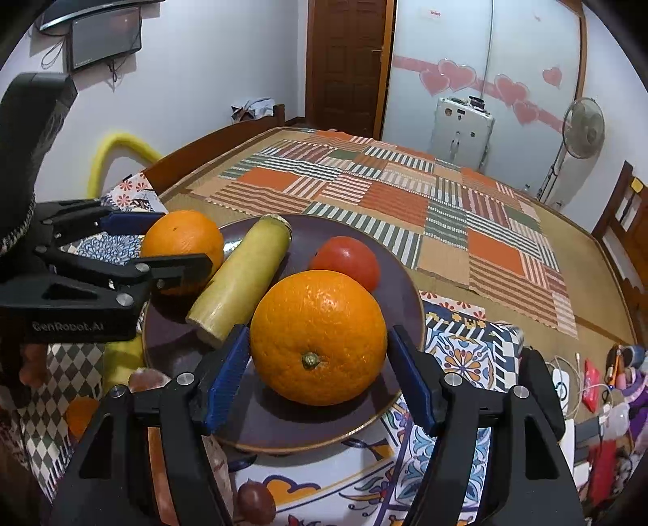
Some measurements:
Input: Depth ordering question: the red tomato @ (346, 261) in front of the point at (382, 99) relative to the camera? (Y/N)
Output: Y
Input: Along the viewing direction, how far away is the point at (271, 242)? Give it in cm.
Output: 17.8 centimetres
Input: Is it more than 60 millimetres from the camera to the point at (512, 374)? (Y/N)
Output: Y
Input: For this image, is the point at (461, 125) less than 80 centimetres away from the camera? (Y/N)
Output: N
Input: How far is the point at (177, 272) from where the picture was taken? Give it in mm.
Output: 116 millimetres
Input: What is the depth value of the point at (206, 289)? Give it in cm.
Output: 14.5 centimetres
